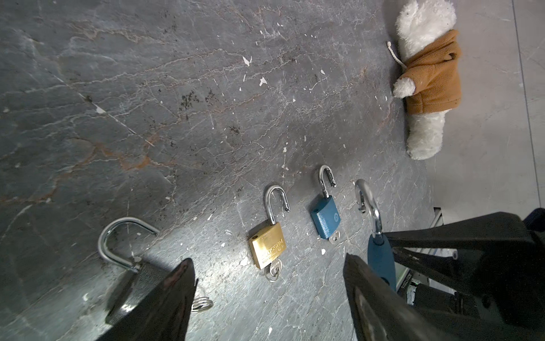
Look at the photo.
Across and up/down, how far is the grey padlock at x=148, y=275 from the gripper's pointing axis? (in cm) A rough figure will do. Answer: left: 8, down: 3
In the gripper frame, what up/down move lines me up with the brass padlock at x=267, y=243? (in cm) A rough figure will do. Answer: down: 6
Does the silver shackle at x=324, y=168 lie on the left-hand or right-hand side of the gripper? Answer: right
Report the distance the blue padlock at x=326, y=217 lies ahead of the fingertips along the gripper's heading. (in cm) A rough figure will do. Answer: 11
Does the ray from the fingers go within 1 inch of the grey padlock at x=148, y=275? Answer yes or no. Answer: no
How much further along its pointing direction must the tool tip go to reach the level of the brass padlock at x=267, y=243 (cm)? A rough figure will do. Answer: 7
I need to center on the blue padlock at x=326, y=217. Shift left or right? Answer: right
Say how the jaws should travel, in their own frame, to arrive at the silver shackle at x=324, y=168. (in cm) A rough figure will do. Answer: right: 7, down: 3, forward: 16
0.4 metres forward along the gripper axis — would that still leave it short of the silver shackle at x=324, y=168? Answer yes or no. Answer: no
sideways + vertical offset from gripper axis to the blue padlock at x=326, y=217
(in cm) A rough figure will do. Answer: right: 7, down: 7
